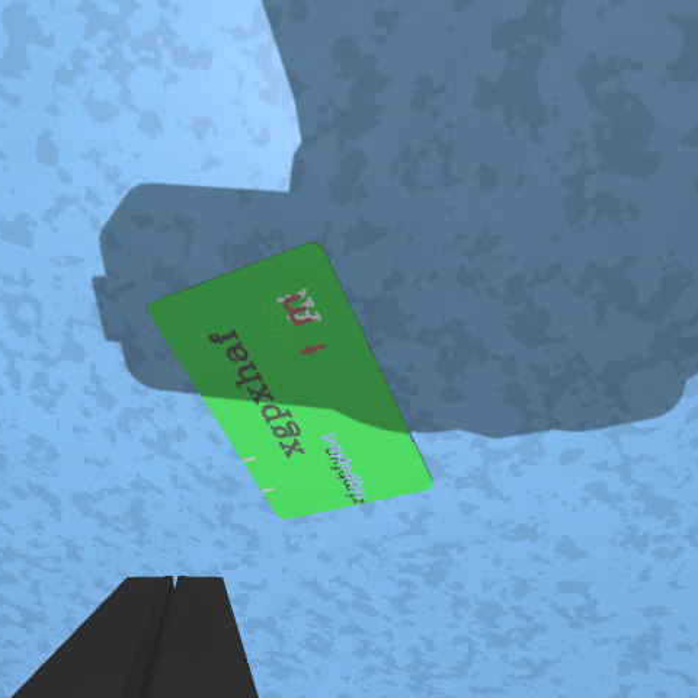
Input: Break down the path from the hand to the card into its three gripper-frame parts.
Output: right 20mm, up 5mm, forward 70mm
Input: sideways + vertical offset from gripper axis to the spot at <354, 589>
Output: right 39mm, down 82mm
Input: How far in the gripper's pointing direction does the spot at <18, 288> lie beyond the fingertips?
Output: about 81mm
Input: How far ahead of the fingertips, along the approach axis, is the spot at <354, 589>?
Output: about 76mm
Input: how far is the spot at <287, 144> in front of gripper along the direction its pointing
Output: about 64mm
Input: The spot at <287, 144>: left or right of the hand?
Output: right
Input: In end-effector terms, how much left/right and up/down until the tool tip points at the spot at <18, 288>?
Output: left 59mm, up 30mm
